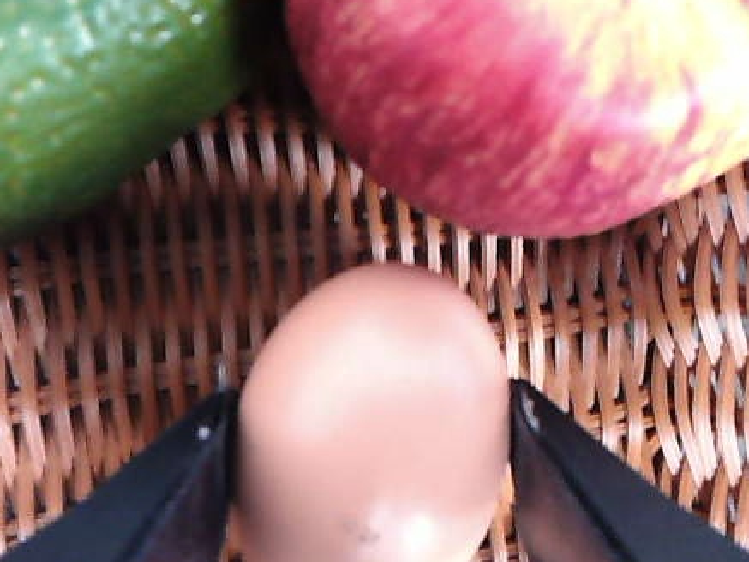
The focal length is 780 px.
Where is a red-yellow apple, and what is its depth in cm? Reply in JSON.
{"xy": [559, 16], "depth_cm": 7.8}
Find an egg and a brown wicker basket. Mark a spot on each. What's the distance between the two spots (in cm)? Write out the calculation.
Egg: pixel (374, 453), depth ~ 10.2 cm
Brown wicker basket: pixel (720, 334), depth ~ 13.6 cm
Gap across the image ~ 6.1 cm
Depth gap = 13.6 - 10.2 = 3.4 cm
Distance = sqrt(gap across the image**2 + depth gap**2) = sqrt(6.1**2 + 3.4**2) = 7.0 cm
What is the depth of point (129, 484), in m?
0.093
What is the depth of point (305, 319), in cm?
11.3
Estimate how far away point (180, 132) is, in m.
0.118
